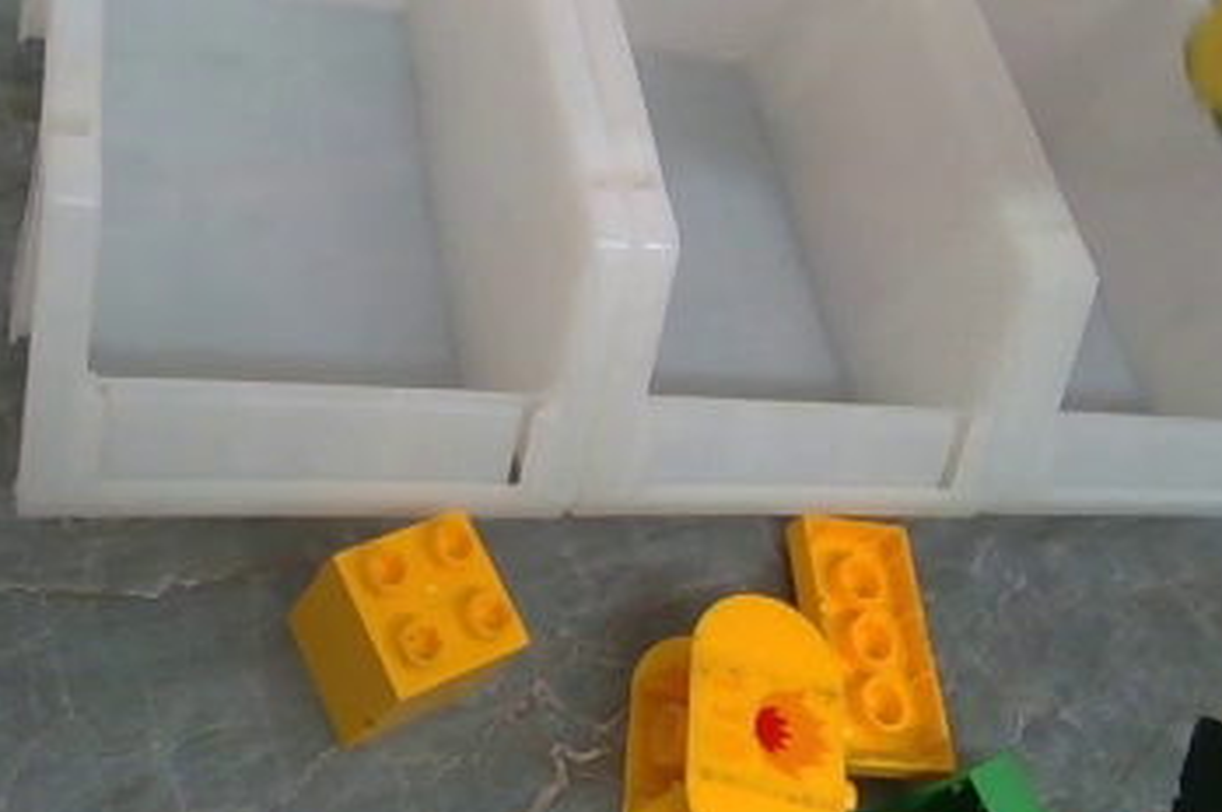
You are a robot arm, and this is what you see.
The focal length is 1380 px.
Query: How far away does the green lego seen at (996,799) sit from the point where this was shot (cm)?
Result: 31
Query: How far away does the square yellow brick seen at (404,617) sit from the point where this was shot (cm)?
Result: 27
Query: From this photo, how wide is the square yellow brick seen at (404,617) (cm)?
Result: 5
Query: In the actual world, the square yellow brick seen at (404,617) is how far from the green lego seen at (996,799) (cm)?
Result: 15
